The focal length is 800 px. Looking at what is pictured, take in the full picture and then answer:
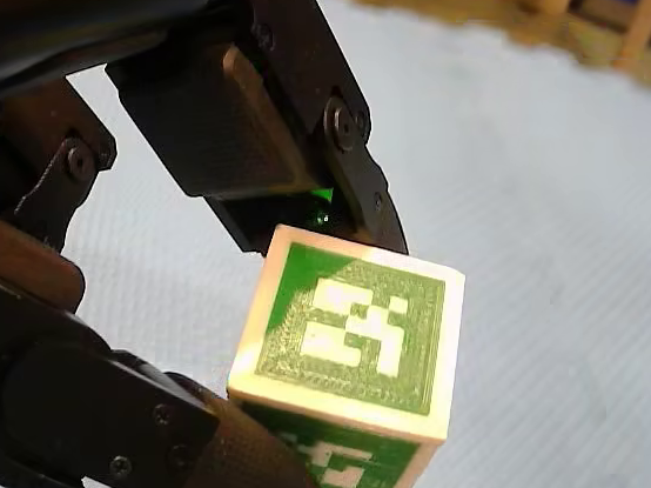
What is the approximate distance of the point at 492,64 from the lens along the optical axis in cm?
51.7

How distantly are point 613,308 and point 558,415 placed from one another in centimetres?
8.4

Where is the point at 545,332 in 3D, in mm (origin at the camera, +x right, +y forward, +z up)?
(88, 304, -34)

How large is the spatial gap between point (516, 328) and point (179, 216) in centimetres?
13.7

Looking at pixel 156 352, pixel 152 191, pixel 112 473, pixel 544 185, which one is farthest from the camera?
pixel 544 185

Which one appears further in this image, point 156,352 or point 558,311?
point 558,311

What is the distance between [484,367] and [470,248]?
0.231 ft

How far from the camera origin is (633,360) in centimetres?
30.6

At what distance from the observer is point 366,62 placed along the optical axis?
45.5 centimetres

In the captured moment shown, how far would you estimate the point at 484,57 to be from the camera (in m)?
0.523

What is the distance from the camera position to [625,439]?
0.876 feet

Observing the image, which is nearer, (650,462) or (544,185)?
(650,462)

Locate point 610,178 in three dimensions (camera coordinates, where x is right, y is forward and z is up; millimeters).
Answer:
(167, 434, 39)

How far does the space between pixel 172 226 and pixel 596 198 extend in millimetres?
235

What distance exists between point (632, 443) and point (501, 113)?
0.795 ft

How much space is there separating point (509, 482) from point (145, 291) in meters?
0.137

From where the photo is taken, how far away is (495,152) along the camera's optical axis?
1.355 feet

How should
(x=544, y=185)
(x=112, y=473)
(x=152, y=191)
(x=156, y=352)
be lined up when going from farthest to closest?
(x=544, y=185) > (x=152, y=191) > (x=156, y=352) > (x=112, y=473)

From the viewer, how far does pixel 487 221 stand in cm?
35.7

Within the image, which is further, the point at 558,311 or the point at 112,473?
the point at 558,311

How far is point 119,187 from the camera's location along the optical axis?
305 millimetres

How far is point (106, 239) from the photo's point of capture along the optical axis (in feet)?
0.917

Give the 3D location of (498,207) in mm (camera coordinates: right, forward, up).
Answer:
(82, 369, 18)
